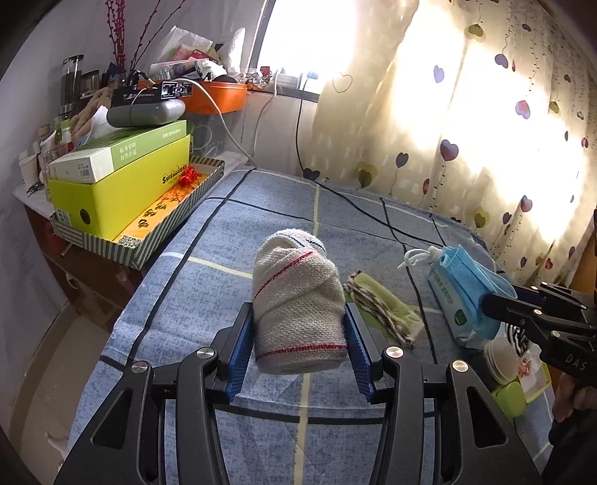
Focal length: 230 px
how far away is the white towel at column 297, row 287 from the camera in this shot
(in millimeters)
Looks like 101 mm.

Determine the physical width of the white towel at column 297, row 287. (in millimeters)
About 44 mm across.

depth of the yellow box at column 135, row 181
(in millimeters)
273 mm.

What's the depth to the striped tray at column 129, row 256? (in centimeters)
The camera is 22.6 cm from the striped tray at column 129, row 256.

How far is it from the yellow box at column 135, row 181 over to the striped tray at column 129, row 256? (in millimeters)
Around 128 mm.

